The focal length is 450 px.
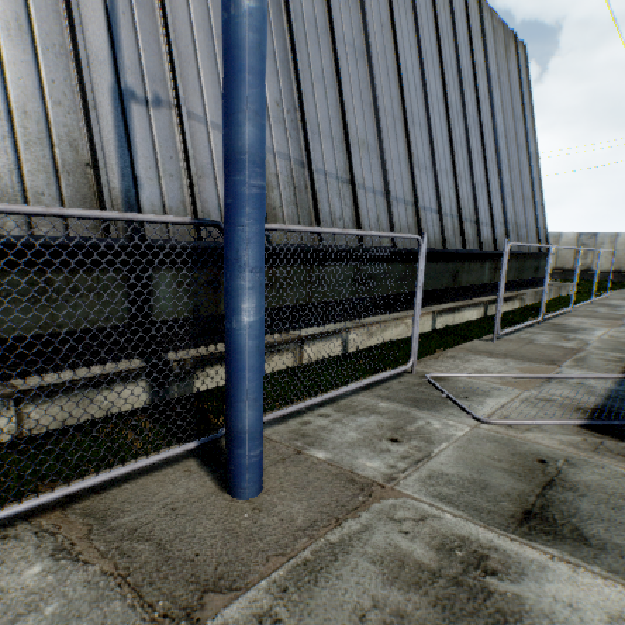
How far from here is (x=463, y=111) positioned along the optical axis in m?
15.8

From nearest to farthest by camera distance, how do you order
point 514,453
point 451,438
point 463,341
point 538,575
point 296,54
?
point 538,575 < point 514,453 < point 451,438 < point 296,54 < point 463,341

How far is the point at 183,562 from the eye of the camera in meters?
2.68

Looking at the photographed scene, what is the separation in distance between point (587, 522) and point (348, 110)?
9405 millimetres

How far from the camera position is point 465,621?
2.35 meters

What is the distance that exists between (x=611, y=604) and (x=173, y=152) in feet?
22.6

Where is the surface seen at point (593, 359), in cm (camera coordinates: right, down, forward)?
(532, 94, 886)

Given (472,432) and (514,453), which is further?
(472,432)

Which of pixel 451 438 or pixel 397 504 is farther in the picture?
pixel 451 438

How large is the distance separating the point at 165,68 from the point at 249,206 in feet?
16.2

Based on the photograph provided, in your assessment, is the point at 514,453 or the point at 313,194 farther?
the point at 313,194

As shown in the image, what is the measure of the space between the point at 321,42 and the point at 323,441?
879cm

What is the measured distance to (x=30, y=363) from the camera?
199 inches

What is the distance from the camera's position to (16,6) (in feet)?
17.4

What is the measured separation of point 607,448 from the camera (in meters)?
4.74

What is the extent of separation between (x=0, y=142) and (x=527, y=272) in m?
19.9

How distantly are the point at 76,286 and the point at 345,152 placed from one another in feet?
22.1

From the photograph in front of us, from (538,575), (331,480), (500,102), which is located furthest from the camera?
(500,102)

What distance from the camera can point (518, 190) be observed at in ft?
65.1

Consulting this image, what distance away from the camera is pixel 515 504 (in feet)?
11.7

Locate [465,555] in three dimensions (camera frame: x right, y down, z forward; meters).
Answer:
(1.00, 1.61, 2.91)

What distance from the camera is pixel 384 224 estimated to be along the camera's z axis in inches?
439

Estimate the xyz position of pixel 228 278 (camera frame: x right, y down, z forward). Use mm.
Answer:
(-610, -236, 3242)
